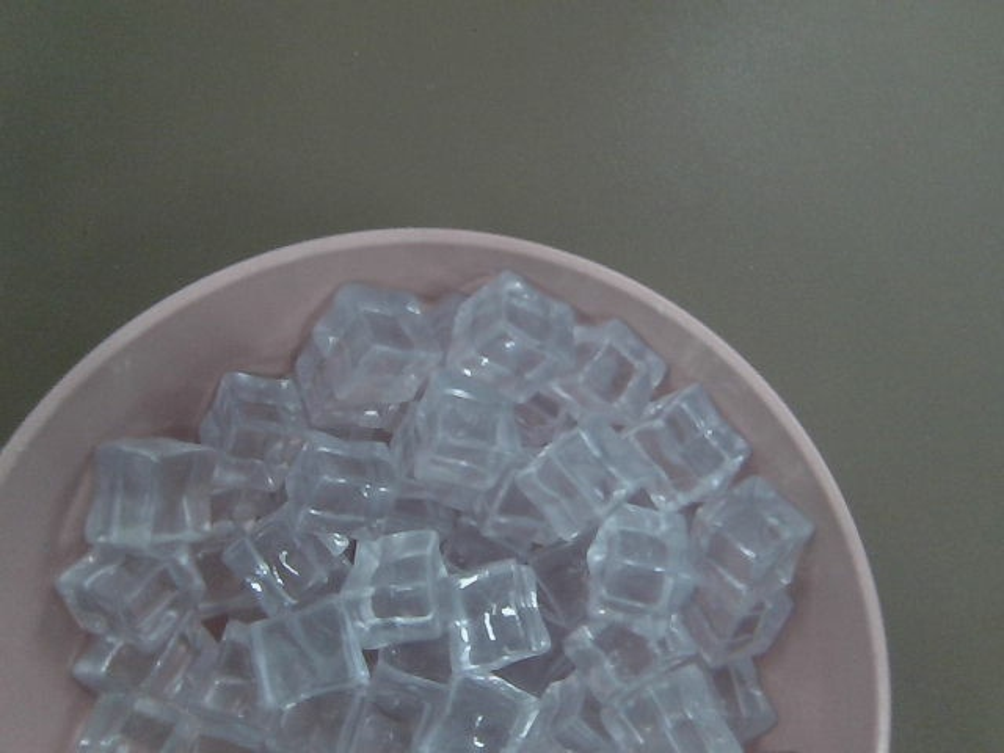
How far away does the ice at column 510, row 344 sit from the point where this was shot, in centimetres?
17.7 cm
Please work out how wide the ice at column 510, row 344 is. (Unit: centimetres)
3.1 cm
